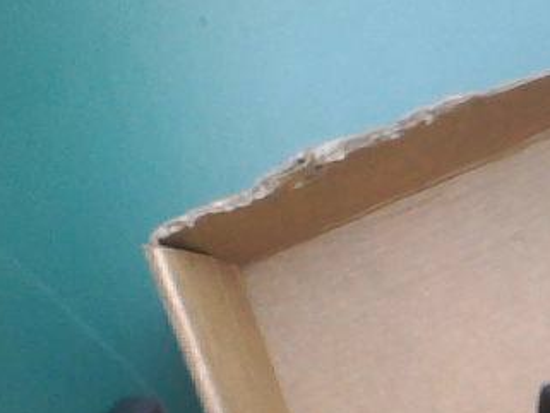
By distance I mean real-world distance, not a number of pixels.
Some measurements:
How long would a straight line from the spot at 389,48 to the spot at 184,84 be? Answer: The distance separating the spot at 389,48 and the spot at 184,84 is roughly 7.6 centimeters.
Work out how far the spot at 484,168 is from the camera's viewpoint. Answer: In camera coordinates, the spot at 484,168 has a depth of 30.1 centimeters.
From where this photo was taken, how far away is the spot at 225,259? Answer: The spot at 225,259 sits 27.1 centimeters from the camera.
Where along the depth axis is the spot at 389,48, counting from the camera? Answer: The depth of the spot at 389,48 is 31.0 centimeters.
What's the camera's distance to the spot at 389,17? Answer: The image puts the spot at 389,17 at a depth of 31.2 centimeters.
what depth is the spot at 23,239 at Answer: In this image, the depth of the spot at 23,239 is roughly 31.0 centimeters.
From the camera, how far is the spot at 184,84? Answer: From the viewpoint of this photo, the spot at 184,84 is 31.4 centimeters away.
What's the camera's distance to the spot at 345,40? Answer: Seen from the camera, the spot at 345,40 lies at a depth of 31.2 centimeters.
